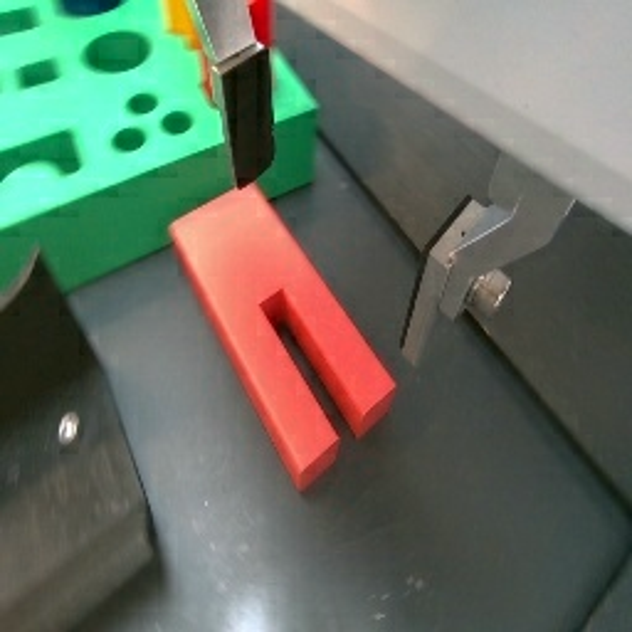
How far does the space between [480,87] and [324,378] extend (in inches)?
6.49

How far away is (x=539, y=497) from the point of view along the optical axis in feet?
0.67

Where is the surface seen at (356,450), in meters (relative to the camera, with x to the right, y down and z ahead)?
(0.026, 0.055, 0.211)

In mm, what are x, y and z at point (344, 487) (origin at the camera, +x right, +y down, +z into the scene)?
(19, 67, 202)

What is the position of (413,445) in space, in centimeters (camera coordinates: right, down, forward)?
(5.8, 5.4, 21.4)

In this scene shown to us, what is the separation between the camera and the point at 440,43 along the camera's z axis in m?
0.07

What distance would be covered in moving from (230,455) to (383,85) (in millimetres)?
231

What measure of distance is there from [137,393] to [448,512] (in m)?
0.18

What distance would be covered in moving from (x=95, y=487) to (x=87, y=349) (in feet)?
0.19

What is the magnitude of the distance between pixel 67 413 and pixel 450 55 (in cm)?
22.0

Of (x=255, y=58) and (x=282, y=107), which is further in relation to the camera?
(x=282, y=107)

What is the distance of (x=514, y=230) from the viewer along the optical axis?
9.3cm

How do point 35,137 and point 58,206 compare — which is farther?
point 35,137

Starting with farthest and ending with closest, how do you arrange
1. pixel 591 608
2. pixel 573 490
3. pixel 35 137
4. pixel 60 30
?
pixel 60 30
pixel 35 137
pixel 573 490
pixel 591 608

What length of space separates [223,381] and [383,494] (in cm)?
10.2

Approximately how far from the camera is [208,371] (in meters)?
0.23

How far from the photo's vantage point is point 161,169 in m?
0.24

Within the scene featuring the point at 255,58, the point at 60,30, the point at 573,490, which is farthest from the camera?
the point at 60,30

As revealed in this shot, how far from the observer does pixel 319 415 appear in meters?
0.19

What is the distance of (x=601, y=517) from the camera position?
0.654 ft

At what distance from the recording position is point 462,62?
0.223ft

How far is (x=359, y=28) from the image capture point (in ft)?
0.26

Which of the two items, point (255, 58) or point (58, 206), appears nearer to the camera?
point (255, 58)
